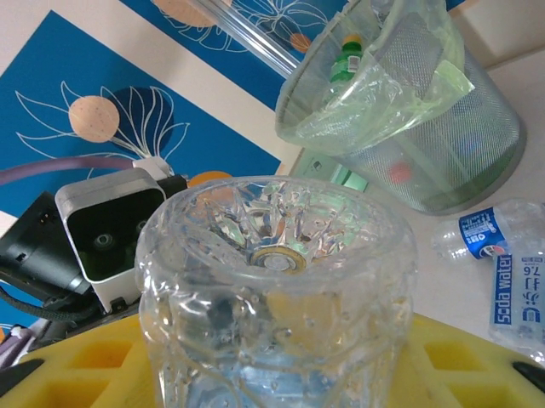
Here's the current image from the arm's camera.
Pixel (89, 189) and pixel (477, 101): which of them is farther from the lens?
pixel (477, 101)

How far away from the viewer does pixel (436, 34) sit in millimetres?
366mm

please estimate depth for pixel (62, 96)
[millimetres]
690mm

In the actual world, pixel (62, 96) is how far from pixel (361, 155) in millimetres?
625mm

